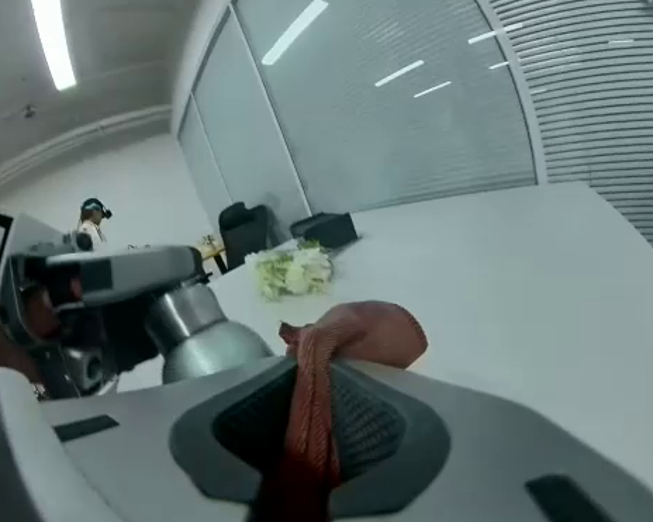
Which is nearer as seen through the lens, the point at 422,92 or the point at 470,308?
the point at 470,308

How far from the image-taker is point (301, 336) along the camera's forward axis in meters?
0.111

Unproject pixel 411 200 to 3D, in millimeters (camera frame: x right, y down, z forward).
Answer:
(348, -244, 822)

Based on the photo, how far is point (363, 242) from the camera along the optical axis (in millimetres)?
539

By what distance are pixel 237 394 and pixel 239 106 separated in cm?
170.5

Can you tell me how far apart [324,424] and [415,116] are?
0.875 meters

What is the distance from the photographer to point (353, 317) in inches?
4.83

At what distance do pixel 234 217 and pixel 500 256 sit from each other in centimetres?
165.0

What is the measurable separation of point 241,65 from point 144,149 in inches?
91.57

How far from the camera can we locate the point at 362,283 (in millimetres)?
344

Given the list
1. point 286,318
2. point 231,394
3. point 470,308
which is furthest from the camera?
point 286,318

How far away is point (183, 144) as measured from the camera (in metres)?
2.308

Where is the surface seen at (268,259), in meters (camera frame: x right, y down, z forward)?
(-0.112, -0.002, 0.399)

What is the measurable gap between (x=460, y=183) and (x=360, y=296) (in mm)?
638

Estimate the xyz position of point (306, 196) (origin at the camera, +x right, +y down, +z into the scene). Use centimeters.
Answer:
(-11.9, -38.5, 122.6)

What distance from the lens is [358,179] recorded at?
94.1cm

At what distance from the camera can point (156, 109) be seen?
6.261 feet

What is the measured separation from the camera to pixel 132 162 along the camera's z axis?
2.090 m

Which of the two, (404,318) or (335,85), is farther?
(335,85)

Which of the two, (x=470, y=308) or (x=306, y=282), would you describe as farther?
(x=306, y=282)

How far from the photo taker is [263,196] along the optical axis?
1.523 meters

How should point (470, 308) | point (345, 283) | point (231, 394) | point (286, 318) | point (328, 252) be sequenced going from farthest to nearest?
point (328, 252)
point (345, 283)
point (286, 318)
point (470, 308)
point (231, 394)

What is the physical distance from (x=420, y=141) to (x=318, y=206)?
65.1cm
